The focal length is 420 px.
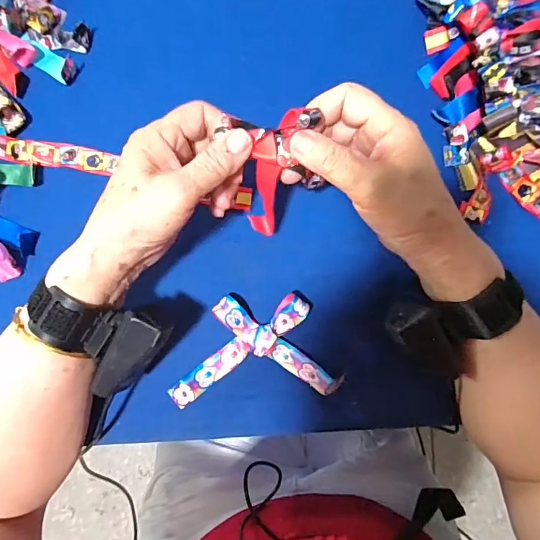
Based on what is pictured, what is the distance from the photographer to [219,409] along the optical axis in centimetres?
35.5

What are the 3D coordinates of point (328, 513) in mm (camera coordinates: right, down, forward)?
(57, 239, 418)

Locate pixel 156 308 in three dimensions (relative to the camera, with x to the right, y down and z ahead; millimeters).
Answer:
(-97, 33, 357)

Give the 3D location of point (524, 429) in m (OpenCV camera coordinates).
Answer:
(0.190, 0.119, 0.319)

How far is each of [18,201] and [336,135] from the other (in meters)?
0.278

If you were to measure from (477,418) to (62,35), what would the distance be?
1.638 ft

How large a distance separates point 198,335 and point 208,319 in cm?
1.6

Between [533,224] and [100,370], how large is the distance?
0.406m

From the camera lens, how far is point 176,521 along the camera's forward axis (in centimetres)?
45.6

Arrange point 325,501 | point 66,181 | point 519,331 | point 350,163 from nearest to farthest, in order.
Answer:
point 350,163
point 519,331
point 66,181
point 325,501

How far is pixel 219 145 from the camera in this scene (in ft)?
0.910

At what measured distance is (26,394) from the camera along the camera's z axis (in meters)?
0.277

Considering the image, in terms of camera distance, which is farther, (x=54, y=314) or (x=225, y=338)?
(x=225, y=338)

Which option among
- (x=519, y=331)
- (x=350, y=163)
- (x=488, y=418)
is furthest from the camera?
(x=488, y=418)

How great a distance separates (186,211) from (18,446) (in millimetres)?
194

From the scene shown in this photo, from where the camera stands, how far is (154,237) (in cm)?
27.0

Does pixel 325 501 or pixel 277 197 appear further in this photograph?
pixel 325 501

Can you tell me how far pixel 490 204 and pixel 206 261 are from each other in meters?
0.267

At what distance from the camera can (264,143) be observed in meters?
0.288

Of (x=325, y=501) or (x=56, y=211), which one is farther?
(x=325, y=501)

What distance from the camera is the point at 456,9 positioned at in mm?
382

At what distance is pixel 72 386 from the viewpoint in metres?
0.295

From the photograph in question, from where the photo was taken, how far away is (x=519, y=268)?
0.418 meters
